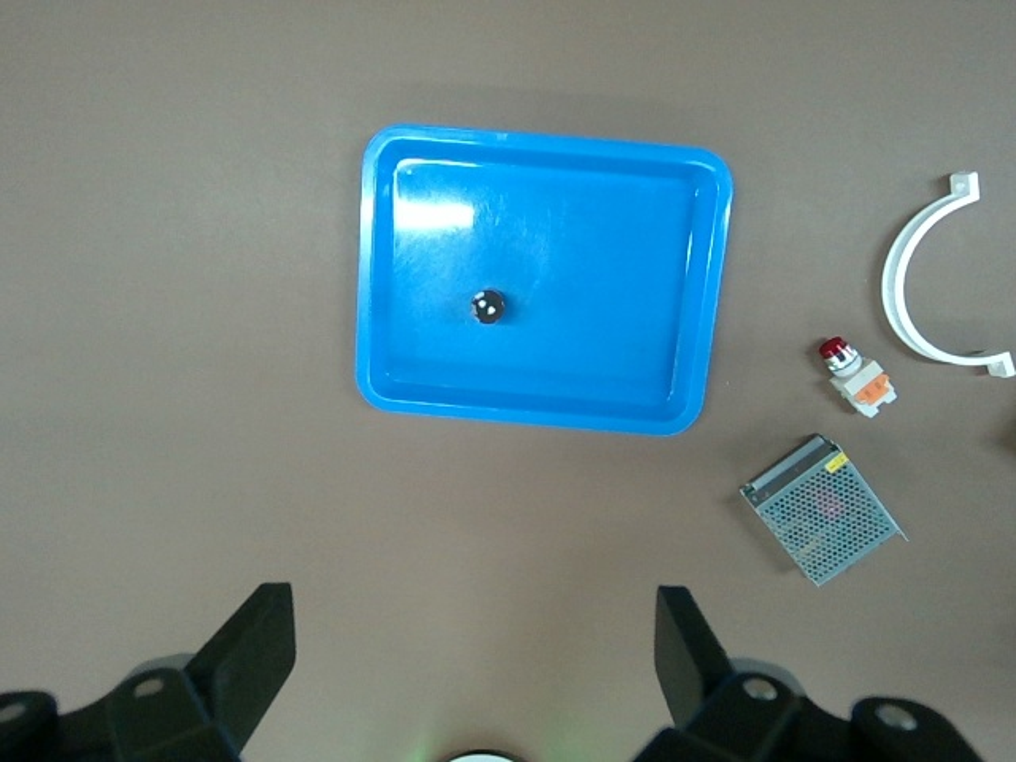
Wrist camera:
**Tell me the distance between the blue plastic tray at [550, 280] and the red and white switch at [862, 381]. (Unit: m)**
0.313

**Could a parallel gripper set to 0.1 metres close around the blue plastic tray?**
nope

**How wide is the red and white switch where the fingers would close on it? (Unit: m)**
0.041

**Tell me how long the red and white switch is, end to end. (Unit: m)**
0.081

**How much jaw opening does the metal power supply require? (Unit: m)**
0.097

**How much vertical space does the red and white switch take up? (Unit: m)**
0.030

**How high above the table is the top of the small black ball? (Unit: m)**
0.052

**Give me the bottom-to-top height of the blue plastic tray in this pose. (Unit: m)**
0.032

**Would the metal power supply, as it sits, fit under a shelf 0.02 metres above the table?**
nope

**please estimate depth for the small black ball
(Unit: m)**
0.552

